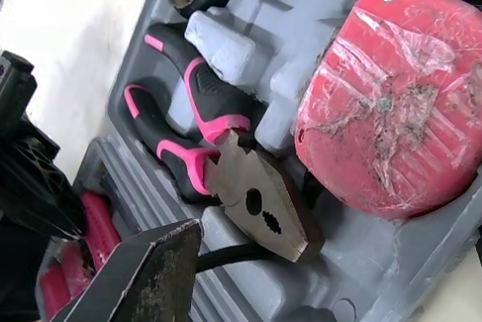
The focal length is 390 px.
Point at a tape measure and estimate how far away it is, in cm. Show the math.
Location: (408, 109)
Endpoints: (347, 204), (467, 3)
Apparent size = √((467 − 347)² + (204 − 3)²) = 234 px
Real size ≈ 5.3 cm
Distance from the camera = focal length × real size / apparent size = 390 × 5.3 / 234 = 8.8 cm
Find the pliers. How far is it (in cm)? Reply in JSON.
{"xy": [229, 167], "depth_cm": 13.4}
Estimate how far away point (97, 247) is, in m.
0.204
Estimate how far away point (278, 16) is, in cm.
14.0
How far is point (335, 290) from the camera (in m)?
0.120
